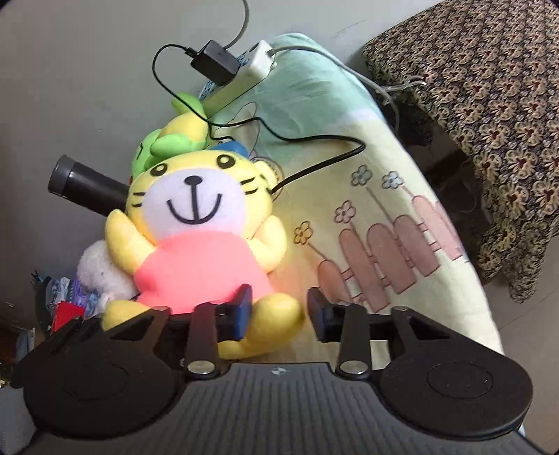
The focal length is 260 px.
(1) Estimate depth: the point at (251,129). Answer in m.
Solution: ~0.308 m.
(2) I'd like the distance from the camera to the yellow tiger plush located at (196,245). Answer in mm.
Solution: ~157 mm.
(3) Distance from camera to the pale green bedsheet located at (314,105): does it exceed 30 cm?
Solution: Nope.
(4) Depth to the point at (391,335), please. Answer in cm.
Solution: ~7.8 cm.
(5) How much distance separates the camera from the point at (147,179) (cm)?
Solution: ~17.2 cm.
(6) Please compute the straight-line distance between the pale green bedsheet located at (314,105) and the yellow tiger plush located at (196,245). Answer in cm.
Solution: ~18.4 cm.
